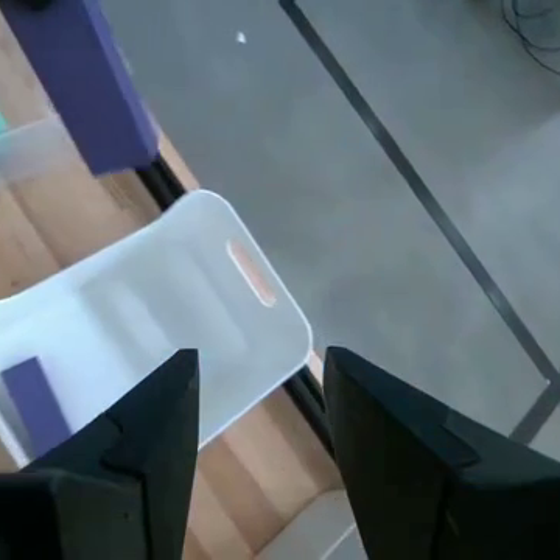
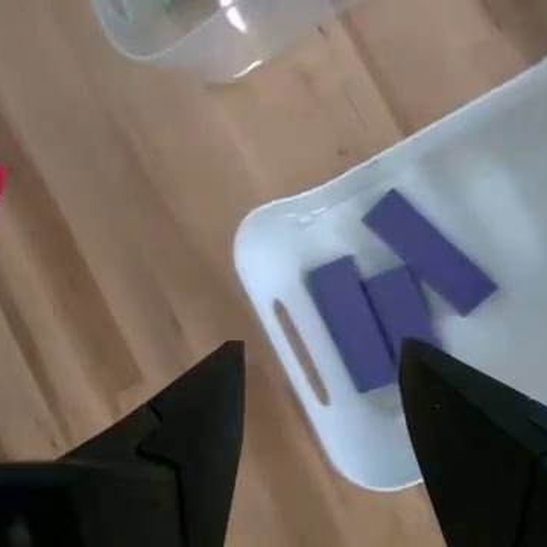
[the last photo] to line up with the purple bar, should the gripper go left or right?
right
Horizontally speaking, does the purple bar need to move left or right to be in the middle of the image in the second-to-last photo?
right
